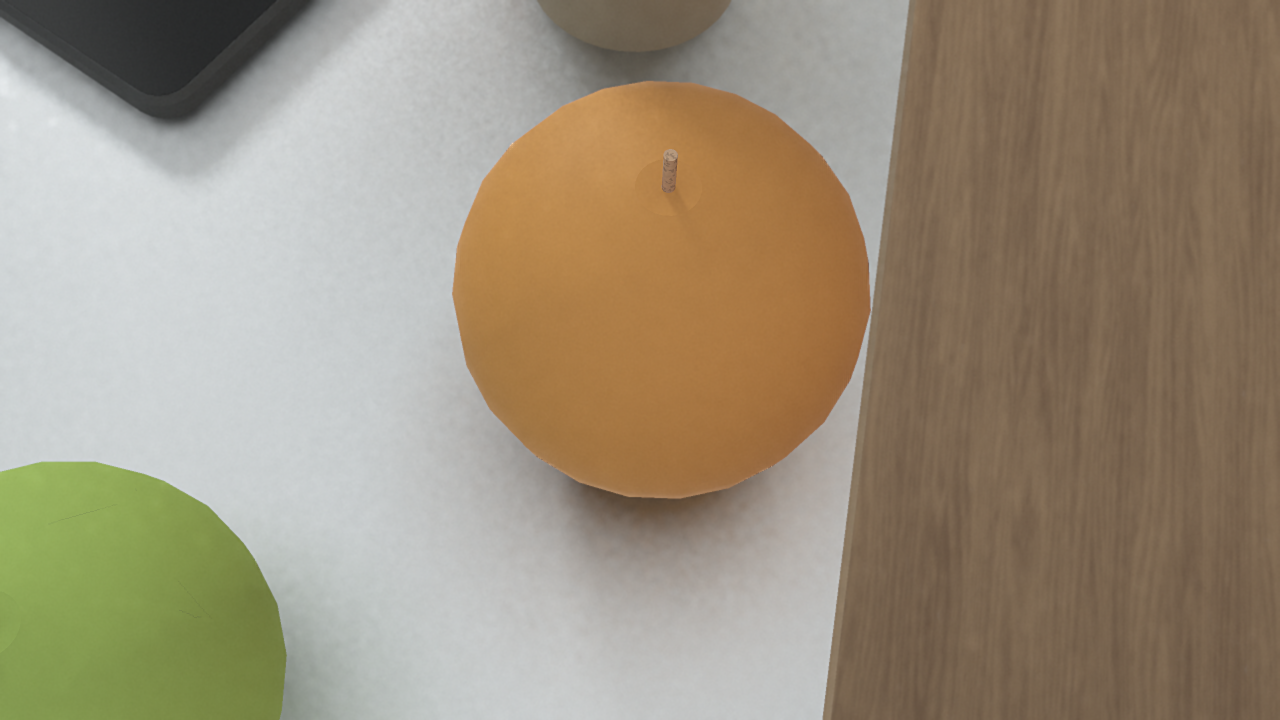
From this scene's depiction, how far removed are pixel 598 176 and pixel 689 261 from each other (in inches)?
0.94

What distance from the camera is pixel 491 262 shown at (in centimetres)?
26.8

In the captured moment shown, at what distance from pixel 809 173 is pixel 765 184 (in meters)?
0.013

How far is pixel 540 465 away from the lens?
319 mm

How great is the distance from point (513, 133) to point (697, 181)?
10.8 centimetres

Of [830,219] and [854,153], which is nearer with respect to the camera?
[830,219]

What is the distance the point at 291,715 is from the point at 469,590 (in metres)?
0.044

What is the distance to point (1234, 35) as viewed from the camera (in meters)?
1.360

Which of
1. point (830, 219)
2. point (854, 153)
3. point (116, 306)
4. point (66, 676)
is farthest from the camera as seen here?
point (854, 153)

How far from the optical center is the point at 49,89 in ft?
1.183

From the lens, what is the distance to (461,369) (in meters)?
0.329

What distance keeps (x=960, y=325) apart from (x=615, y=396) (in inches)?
39.33

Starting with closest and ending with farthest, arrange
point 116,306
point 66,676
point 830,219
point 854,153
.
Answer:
point 66,676 → point 830,219 → point 116,306 → point 854,153

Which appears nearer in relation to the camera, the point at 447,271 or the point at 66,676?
the point at 66,676

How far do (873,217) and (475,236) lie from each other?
11.5 cm

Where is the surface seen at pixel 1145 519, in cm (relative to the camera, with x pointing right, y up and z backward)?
(40.1, -12.7, -114.6)

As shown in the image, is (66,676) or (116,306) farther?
(116,306)

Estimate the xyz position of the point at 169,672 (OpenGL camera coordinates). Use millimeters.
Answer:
(-76, -51, -235)

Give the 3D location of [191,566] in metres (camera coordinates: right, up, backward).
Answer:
(-0.076, -0.035, -0.246)

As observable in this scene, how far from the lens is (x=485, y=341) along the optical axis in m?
0.272

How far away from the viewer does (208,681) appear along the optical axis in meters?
0.240

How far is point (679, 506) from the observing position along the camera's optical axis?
0.316 m

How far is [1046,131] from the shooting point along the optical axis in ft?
4.291
